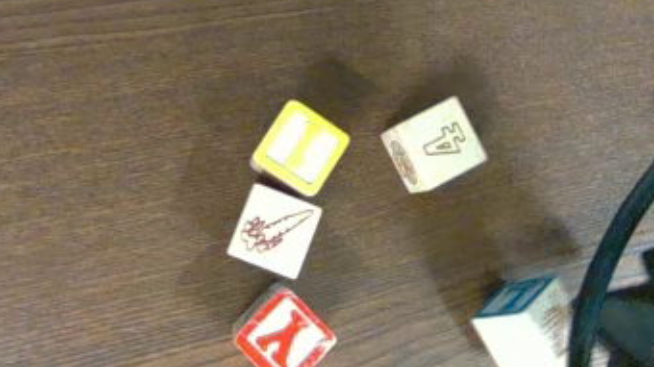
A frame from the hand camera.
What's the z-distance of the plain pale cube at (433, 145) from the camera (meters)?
About 0.260m
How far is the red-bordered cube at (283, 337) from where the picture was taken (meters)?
About 0.245m
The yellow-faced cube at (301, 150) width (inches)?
About 1.2in
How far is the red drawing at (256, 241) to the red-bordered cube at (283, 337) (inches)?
About 1.5in
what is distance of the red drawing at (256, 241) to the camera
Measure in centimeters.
About 24.8cm
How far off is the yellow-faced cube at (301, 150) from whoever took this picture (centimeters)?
About 25.3cm
